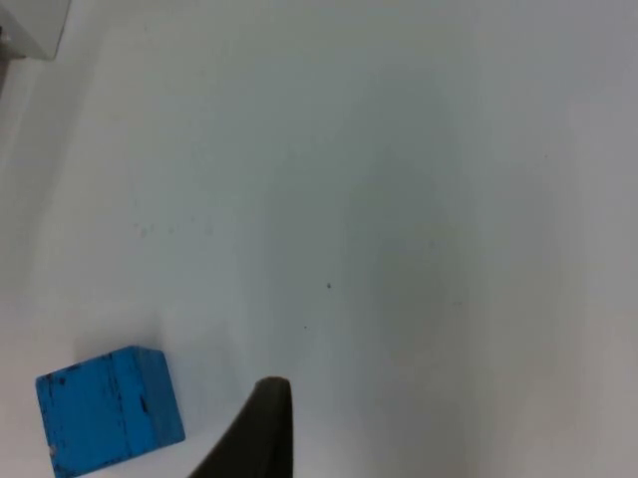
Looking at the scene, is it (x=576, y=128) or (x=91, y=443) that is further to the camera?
(x=576, y=128)

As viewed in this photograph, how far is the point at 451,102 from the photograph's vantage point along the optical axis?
1.202 ft

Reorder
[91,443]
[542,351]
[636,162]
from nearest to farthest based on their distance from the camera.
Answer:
[91,443], [542,351], [636,162]

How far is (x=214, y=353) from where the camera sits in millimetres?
335

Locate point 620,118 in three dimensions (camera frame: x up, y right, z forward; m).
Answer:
(0.081, 0.177, 0.359)

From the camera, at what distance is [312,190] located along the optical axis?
0.356 meters

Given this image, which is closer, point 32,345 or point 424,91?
point 32,345

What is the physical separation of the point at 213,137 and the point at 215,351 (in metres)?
0.128

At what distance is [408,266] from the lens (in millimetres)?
343

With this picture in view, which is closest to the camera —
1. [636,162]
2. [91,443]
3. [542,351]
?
[91,443]

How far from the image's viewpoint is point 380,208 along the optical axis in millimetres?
352

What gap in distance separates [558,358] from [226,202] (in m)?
0.203

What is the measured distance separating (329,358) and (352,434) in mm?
41

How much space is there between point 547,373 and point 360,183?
0.146 metres

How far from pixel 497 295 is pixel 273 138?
0.159m

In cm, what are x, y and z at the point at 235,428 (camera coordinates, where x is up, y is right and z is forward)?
(-2.7, -1.3, 9.6)

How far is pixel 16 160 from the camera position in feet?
1.213

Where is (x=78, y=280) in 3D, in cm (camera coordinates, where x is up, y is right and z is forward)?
(-1.4, -13.7, 34.9)

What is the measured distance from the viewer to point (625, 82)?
36.4 cm

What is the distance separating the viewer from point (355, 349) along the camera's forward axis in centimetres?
33.2

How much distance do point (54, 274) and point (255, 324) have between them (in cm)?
12.0

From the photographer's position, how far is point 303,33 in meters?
0.382

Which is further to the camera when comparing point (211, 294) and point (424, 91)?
point (424, 91)
